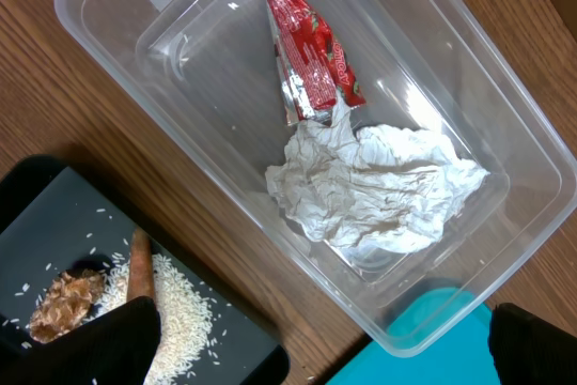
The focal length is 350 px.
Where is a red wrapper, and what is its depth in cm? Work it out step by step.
Pixel: (316, 73)
Edges: (277, 64), (344, 53)
Size in the image = √((344 − 277)² + (64 − 53)²) = 68 px
True size ≈ 5.5 cm
Depth = focal length × true size ÷ size in the image = 350 × 5.5 ÷ 68 = 28.3 cm
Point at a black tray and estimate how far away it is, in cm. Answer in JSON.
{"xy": [41, 215], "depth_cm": 29.2}
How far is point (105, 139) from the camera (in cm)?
29.4
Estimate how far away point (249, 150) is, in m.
0.31
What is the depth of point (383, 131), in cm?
30.4
